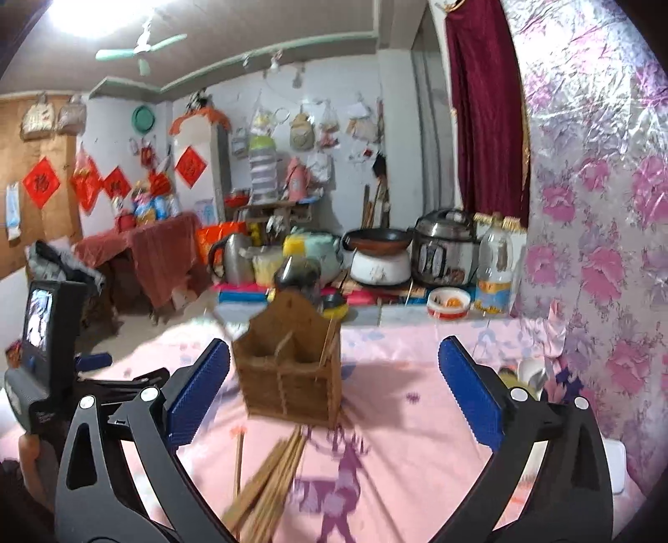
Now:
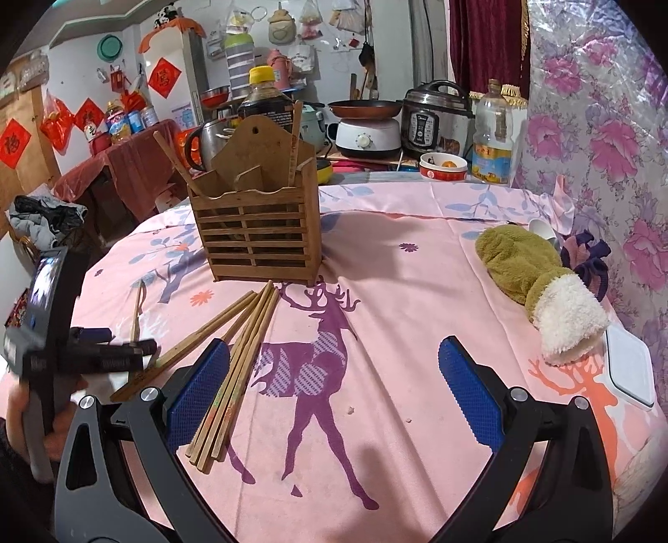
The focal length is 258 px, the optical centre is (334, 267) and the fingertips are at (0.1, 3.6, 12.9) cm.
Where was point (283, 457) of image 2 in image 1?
out of view
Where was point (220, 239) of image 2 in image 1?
[257, 391]
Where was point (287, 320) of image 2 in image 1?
[313, 461]
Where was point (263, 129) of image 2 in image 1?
[297, 305]
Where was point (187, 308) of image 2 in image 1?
[227, 441]
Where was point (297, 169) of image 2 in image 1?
[327, 356]
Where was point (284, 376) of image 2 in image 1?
[313, 501]
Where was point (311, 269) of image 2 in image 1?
[332, 420]
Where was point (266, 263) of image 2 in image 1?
[295, 413]
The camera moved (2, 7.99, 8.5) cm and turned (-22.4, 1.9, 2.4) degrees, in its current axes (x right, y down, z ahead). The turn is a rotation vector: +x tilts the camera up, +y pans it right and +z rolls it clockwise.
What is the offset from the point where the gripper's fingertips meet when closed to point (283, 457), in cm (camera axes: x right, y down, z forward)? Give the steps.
Same point in image 1: out of view, so can't triangulate
Depth by eye ~ 14.3 cm
Right of the camera ~ -3.6 cm
Down from the camera ~ 13.5 cm
Offset = (right, down, depth) - fingertips = (-3.6, 13.5, 14.3) - (0.1, 3.6, 12.9) = (-3.7, 9.9, 1.4) cm
Would the fingertips close on that exact spot? no
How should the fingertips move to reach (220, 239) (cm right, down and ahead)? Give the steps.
Same point in image 1: (257, 391)
Lens distortion: too large to triangulate
Depth by eye ~ 29.5 cm
Right of the camera ~ -14.1 cm
Down from the camera ~ -3.4 cm
Offset = (right, down, depth) - fingertips = (-14.1, -3.4, 29.5) - (0.1, 3.6, 12.9) = (-14.2, -7.0, 16.6) cm
Would the fingertips close on that exact spot? no
